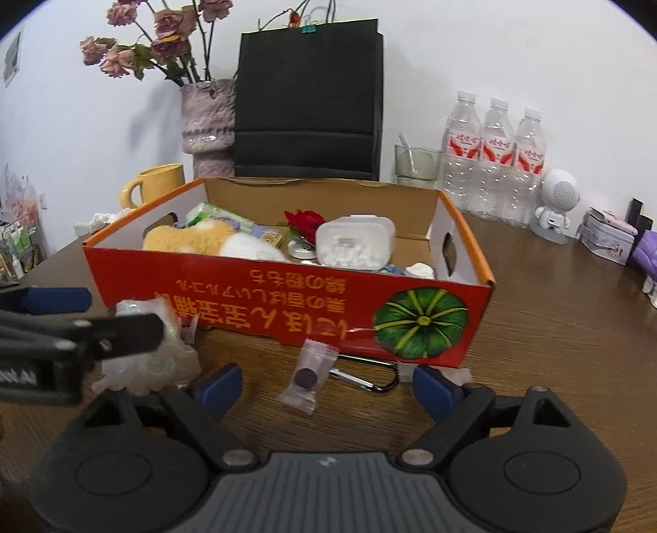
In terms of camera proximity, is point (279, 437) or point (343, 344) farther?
point (343, 344)

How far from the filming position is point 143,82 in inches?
22.35

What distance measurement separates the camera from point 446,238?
11.51 inches

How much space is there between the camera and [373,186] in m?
0.359

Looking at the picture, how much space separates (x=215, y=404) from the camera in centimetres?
10.6

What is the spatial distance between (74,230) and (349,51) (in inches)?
51.34

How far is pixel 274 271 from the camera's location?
0.182 meters

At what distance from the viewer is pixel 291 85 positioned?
41.5 centimetres

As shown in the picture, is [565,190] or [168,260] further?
[565,190]

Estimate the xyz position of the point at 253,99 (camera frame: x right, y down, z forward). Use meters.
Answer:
(-0.132, -0.339, 0.440)

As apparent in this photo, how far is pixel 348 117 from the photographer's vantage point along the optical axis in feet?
1.365

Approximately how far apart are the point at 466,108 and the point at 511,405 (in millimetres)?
521

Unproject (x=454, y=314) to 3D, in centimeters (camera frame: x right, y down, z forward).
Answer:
(7.6, 1.2, 17.4)

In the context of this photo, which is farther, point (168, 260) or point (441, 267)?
point (441, 267)

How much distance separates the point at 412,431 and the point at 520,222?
50.0 cm

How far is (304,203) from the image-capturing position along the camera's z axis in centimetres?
38.7

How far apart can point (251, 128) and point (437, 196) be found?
0.343 meters
